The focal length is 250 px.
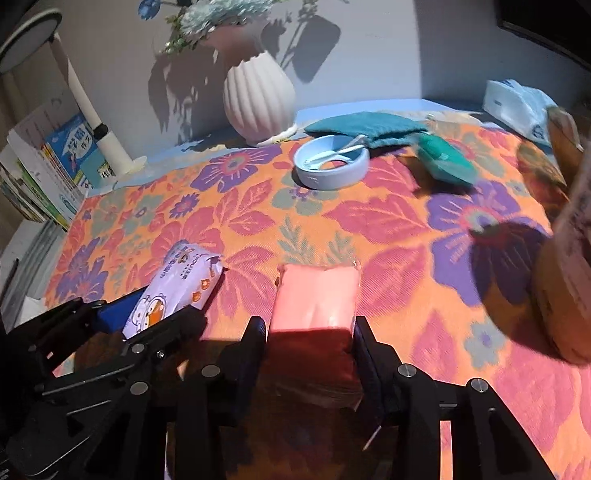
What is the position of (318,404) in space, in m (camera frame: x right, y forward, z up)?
(0.010, 0.101, -0.079)

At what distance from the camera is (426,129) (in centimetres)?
20.8

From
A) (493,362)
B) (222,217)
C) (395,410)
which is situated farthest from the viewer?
(222,217)

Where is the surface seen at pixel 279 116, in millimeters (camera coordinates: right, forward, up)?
(-20, 277, 150)

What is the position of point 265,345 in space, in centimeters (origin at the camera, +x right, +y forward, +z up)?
(-1.3, 10.0, -4.5)

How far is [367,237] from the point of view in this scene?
16.3 centimetres

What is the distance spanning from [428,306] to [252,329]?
94mm

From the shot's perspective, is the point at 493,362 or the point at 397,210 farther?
the point at 397,210

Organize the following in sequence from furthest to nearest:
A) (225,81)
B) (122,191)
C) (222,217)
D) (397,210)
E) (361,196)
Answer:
(122,191) → (225,81) → (222,217) → (361,196) → (397,210)

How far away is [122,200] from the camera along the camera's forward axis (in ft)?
1.100

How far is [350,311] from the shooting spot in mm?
98

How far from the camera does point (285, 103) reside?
10.64 inches

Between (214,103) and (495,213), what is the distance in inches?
18.01

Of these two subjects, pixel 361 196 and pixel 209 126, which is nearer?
pixel 361 196

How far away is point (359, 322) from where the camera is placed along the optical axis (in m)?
0.100

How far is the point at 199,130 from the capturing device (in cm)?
44.1

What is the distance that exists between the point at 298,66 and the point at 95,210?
1.389ft

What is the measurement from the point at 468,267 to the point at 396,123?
0.162 m

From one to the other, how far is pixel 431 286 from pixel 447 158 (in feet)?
0.328

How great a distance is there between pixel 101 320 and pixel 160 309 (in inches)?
1.81

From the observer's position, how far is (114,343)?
0.514 feet

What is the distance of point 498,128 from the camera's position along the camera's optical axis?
21.0cm

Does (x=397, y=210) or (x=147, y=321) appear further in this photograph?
(x=397, y=210)
